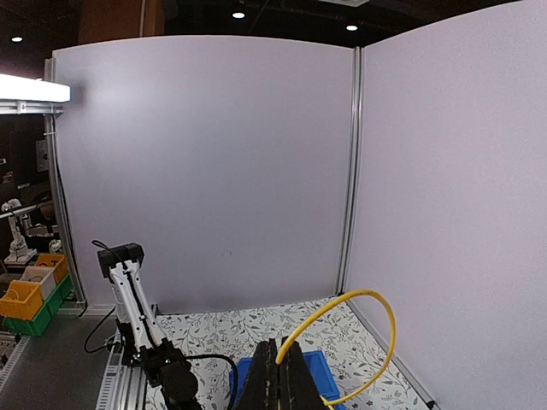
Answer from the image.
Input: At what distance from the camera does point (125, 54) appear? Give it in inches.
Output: 28.9 in
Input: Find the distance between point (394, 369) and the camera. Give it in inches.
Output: 27.8 in
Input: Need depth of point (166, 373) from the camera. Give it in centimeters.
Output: 38.9 cm
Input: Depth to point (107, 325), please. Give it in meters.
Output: 0.843 m
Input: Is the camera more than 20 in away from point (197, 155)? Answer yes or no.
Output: Yes
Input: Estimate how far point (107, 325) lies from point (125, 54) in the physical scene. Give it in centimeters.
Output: 89.9 cm
